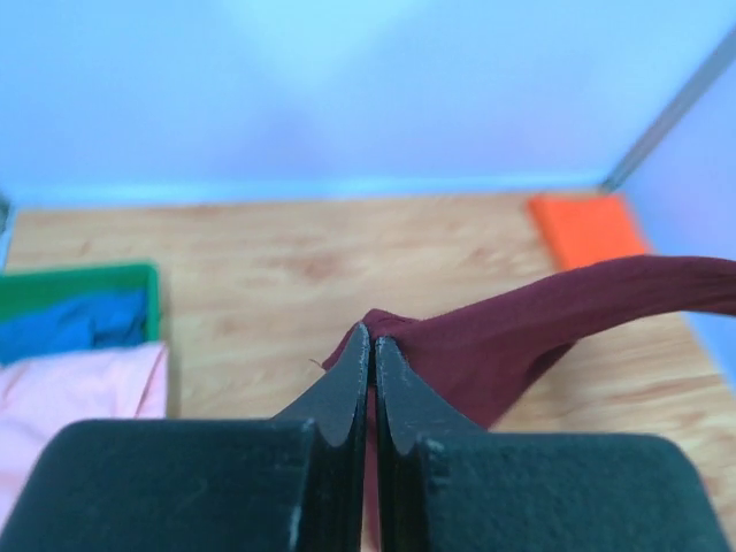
Operator: Tell me how far into the scene point (565, 442) sits, measured from the camera. Reply in plain English.
Robot: Depth: 33 millimetres.
Operator: What's the camera depth reading for point (41, 107)? Reply in plain English.
Robot: About 589 millimetres.
Operator: point (283, 147) or point (170, 35) nearer to camera
Reply in plain English.
Robot: Point (170, 35) is closer.
Operator: depth of point (216, 97)
Reply in plain English.
Robot: 637 millimetres from the camera.
